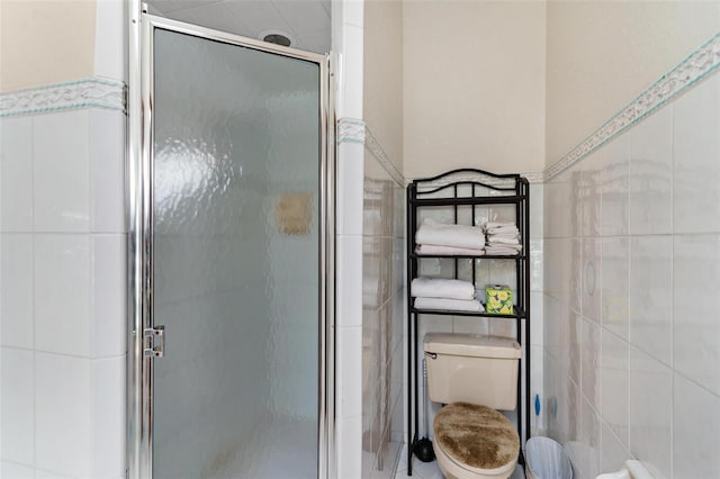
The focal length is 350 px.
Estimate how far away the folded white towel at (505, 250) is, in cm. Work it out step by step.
Opposite edges: (484, 249), (521, 249)
Actual span ≈ 17.1 cm
Span in pixels = 521 - 484 = 37 px
Depth = focal length * actual span / span in pixels = 350 * 17.1 / 37 = 161.8 cm
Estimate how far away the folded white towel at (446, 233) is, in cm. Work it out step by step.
Opposite edges: (416, 232), (485, 238)
Actual span ≈ 33.1 cm
Span in pixels = sqrt((485 - 416)^2 + (238 - 232)^2) = 69 px
Depth = focal length * actual span / span in pixels = 350 * 33.1 / 69 = 167.9 cm
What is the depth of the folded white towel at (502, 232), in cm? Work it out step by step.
Opposite edges: (487, 232), (519, 232)
Actual span ≈ 15.3 cm
Span in pixels = 519 - 487 = 32 px
Depth = focal length * actual span / span in pixels = 350 * 15.3 / 32 = 167.3 cm
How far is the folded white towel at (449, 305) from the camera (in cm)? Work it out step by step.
Opposite edges: (414, 303), (483, 306)
Actual span ≈ 33.2 cm
Span in pixels = sqrt((483 - 414)^2 + (306 - 303)^2) = 69 px
Depth = focal length * actual span / span in pixels = 350 * 33.2 / 69 = 168.4 cm
